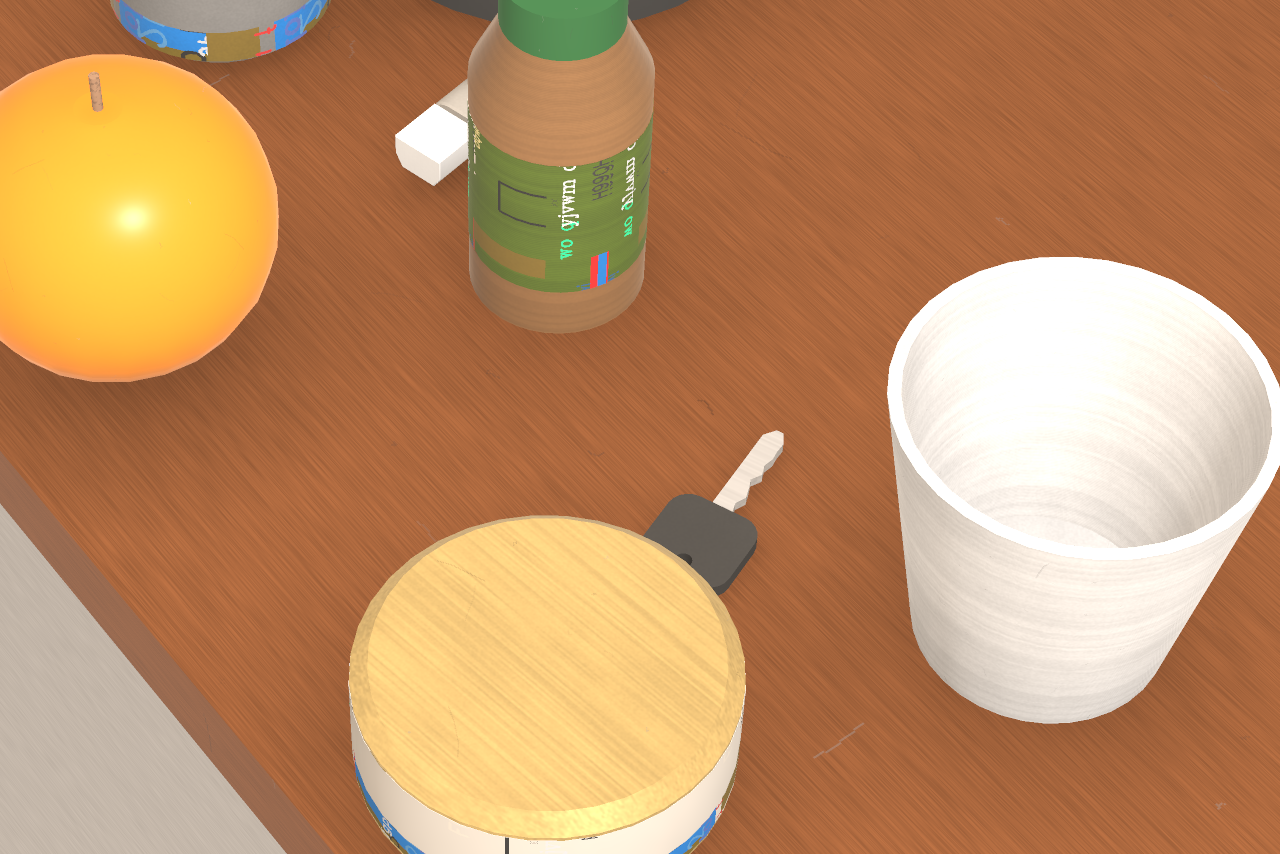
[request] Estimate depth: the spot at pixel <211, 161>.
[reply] approx. 72.7 cm
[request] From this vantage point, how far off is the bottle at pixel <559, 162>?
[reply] approx. 73.7 cm
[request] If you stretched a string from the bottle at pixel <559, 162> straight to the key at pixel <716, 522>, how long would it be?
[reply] approx. 9.2 cm
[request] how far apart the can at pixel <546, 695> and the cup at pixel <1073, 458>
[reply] approx. 14.4 cm
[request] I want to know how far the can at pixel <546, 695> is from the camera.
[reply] approx. 66.9 cm
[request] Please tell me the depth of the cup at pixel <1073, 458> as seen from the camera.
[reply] approx. 73.3 cm
